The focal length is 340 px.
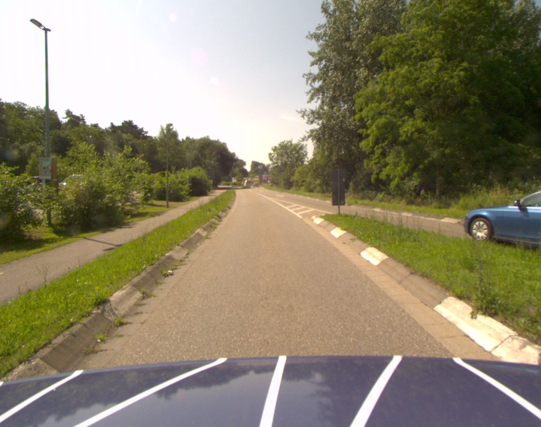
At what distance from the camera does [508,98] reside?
19.3 meters

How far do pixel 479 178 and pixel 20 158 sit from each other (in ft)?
260

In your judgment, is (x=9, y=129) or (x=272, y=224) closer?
(x=272, y=224)

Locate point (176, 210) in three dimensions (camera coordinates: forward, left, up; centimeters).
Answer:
(2302, 620, 27)

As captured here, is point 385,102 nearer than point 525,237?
No

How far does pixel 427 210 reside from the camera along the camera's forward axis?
54.4ft

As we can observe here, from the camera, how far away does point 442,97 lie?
19.4 m

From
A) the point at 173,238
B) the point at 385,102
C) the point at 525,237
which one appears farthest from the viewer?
the point at 385,102

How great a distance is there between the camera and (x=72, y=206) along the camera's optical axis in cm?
1489

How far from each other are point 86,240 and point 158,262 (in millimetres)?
6246

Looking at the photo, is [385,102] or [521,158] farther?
[385,102]

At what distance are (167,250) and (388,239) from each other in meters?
5.09

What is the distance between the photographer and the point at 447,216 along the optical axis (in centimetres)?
1448

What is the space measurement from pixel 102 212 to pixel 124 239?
4.19m

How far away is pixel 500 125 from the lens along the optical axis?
20.2 meters

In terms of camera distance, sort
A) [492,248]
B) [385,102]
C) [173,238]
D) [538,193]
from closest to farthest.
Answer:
[492,248], [173,238], [538,193], [385,102]

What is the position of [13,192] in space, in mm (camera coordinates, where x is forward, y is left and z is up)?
(11091, 8119, 707)

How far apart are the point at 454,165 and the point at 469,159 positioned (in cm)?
228

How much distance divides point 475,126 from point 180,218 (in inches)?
655

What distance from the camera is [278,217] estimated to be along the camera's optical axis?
613 inches

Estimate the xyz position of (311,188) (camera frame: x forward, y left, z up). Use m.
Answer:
(44.97, -5.51, 3.46)

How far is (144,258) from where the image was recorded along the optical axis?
24.0 feet

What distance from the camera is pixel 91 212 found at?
571 inches
